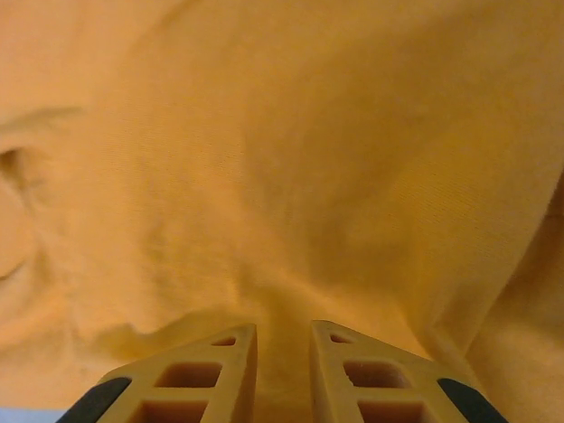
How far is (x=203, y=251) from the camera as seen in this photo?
12.6cm

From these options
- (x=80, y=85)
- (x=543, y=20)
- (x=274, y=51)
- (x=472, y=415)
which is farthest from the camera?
(x=80, y=85)

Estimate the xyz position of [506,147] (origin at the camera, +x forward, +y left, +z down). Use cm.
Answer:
(8.9, -5.7, -1.6)

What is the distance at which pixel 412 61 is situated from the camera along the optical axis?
9.3cm

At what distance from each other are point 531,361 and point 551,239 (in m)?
0.035

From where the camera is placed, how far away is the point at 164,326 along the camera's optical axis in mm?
135

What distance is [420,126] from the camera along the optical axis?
97 millimetres

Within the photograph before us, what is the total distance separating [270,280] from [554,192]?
0.274 ft

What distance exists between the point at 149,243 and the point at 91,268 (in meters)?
0.034

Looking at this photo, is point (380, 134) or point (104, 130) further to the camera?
point (104, 130)

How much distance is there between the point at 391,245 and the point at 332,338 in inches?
1.45

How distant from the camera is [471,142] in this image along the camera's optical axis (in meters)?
0.092

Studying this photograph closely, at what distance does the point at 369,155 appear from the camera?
103mm

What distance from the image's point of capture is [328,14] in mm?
99

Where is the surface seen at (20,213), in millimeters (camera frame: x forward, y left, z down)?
(158, 117, 1)

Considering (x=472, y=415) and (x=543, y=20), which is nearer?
(x=472, y=415)

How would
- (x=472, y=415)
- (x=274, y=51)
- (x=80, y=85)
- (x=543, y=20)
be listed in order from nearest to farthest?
(x=472, y=415), (x=543, y=20), (x=274, y=51), (x=80, y=85)

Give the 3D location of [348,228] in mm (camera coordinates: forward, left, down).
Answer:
(110, -21, 5)

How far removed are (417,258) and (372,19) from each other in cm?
6.7

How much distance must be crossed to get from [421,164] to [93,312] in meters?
0.137

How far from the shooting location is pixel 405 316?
4.20 inches

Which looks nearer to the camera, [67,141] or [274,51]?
[274,51]

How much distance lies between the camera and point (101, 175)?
0.132m
